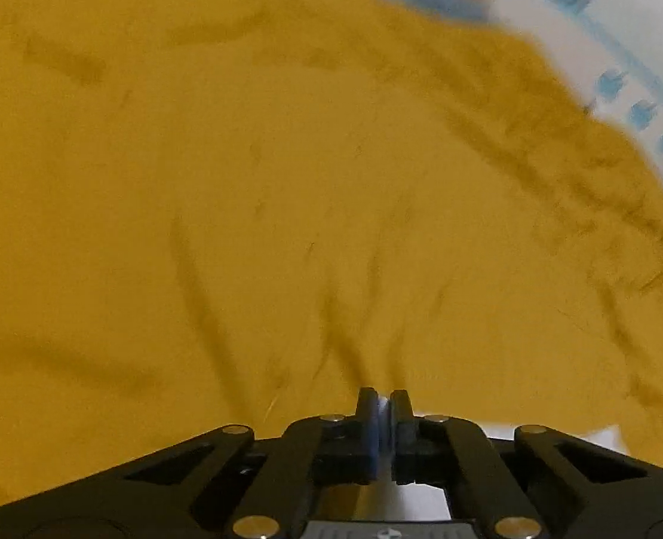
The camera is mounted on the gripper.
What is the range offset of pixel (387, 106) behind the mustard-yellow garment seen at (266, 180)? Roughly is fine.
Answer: 11 inches
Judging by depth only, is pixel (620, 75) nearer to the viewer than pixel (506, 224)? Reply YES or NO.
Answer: NO
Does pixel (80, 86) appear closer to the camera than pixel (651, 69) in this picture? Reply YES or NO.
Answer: YES
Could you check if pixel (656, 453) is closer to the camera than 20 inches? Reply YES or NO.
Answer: YES
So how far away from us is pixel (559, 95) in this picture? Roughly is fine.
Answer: 41 inches
